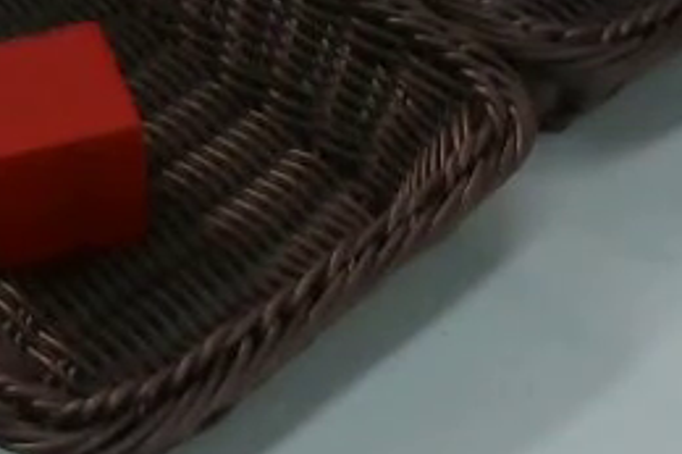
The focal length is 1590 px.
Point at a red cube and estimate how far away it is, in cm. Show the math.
Position in the image: (51, 140)
Edge pixels: (31, 35), (81, 252)
Apparent size = sqrt((81 - 31)^2 + (252 - 35)^2) = 223 px
True size ≈ 6.8 cm
Distance from the camera = focal length * true size / apparent size = 1590 * 6.8 / 223 = 48.5 cm
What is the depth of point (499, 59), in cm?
48.1
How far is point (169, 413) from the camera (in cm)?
40.6
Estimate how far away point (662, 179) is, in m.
0.530
